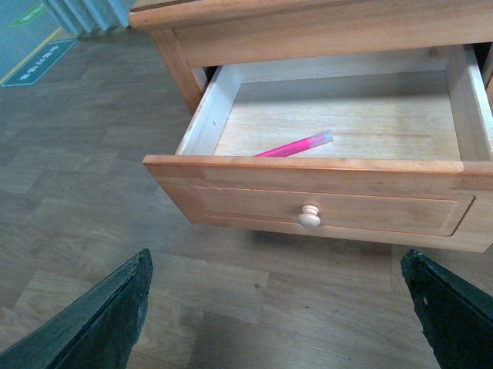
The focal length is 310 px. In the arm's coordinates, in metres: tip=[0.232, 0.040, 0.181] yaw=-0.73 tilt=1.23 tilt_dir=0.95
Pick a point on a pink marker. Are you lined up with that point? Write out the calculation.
Pink marker: pixel (294, 145)
Spot straight below the gripper: below the picture
Offset right in the picture ~ 0.000 m
Offset up in the picture ~ 0.275 m
Picture right, in the arm's axes = (cos(yaw), sin(yaw)) = (cos(-0.73), sin(-0.73)) = (0.745, -0.667)
Picture up, in the arm's axes = (-sin(yaw), cos(yaw)) = (0.667, 0.745)
Move = offset right * picture right + offset up * picture up = 0.000 * (0.745, -0.667) + 0.275 * (0.667, 0.745) = (0.183, 0.205) m
Target = tip + move = (0.232, 0.040) + (0.183, 0.205) = (0.415, 0.245) m
Length of the move = sqrt(0.183**2 + 0.205**2) = 0.275 m
Lined up (within 0.02 m)? 0.275 >= 0.02, so no
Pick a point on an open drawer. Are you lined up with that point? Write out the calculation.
Open drawer: pixel (308, 201)
Spot straight below the gripper: below the picture
Offset right in the picture ~ 0.008 m
Offset up in the picture ~ 0.153 m
Picture right, in the arm's axes = (cos(yaw), sin(yaw)) = (cos(-0.73), sin(-0.73)) = (0.745, -0.667)
Picture up, in the arm's axes = (-sin(yaw), cos(yaw)) = (0.667, 0.745)
Move = offset right * picture right + offset up * picture up = 0.008 * (0.745, -0.667) + 0.153 * (0.667, 0.745) = (0.108, 0.109) m
Target = tip + move = (0.232, 0.040) + (0.108, 0.109) = (0.340, 0.149) m
Length of the move = sqrt(0.108**2 + 0.109**2) = 0.153 m
Lined up (within 0.02 m)? 0.153 >= 0.02, so no
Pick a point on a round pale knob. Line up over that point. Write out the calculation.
Round pale knob: pixel (308, 217)
Spot straight below the gripper: below the picture
Offset right in the picture ~ 0.005 m
Offset up in the picture ~ 0.136 m
Picture right, in the arm's axes = (cos(yaw), sin(yaw)) = (cos(-0.73), sin(-0.73)) = (0.745, -0.667)
Picture up, in the arm's axes = (-sin(yaw), cos(yaw)) = (0.667, 0.745)
Move = offset right * picture right + offset up * picture up = 0.005 * (0.745, -0.667) + 0.136 * (0.667, 0.745) = (0.094, 0.098) m
Target = tip + move = (0.232, 0.040) + (0.094, 0.098) = (0.326, 0.138) m
Length of the move = sqrt(0.094**2 + 0.098**2) = 0.136 m
Lined up to begin with (within 0.02 m)? 0.136 >= 0.02, so no
